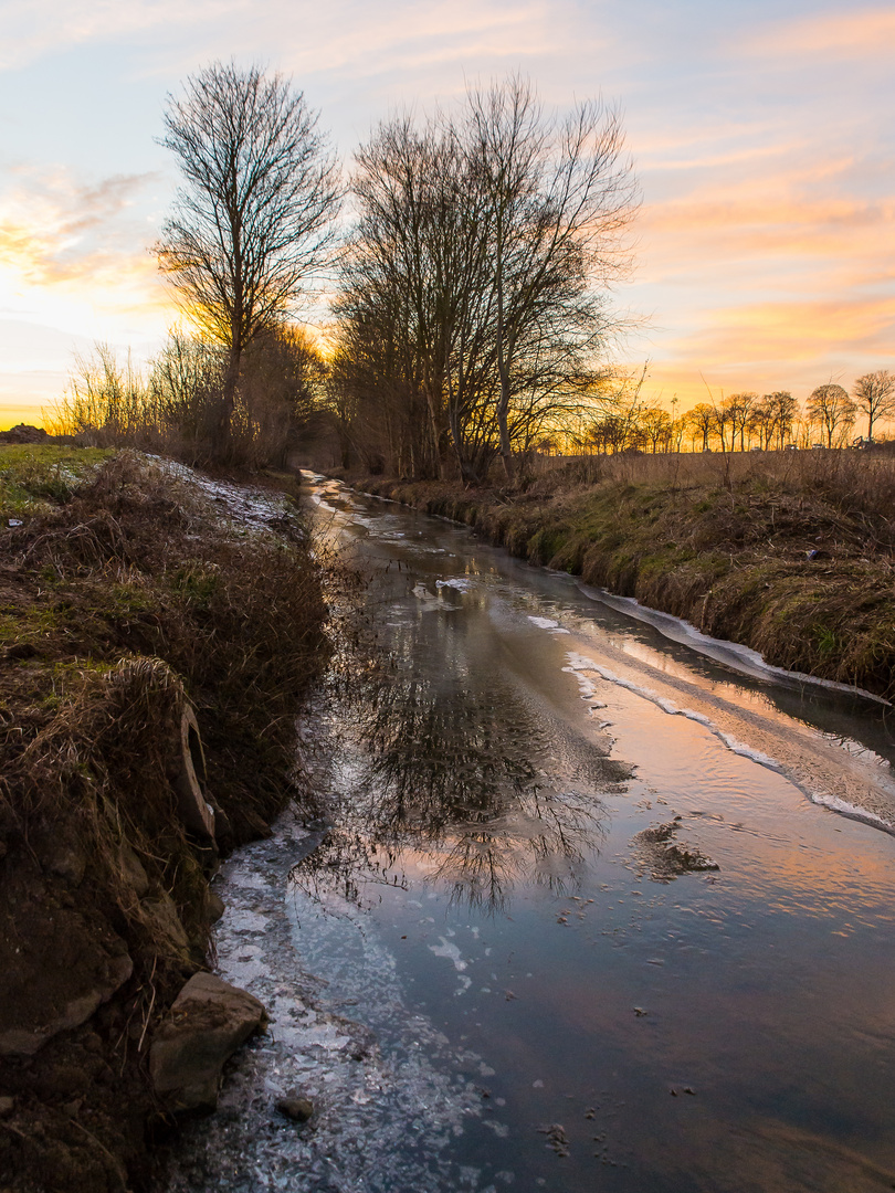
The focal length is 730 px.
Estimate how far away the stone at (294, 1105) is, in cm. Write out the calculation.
Edges: (277, 1099), (312, 1116)
Actual size: about 11.5 cm
Size in the image = sqrt((312 - 277)^2 + (1116 - 1099)^2) = 39 px
Distance = focal length * actual size / size in the image = 730 * 11.5 / 39 = 215.3 cm
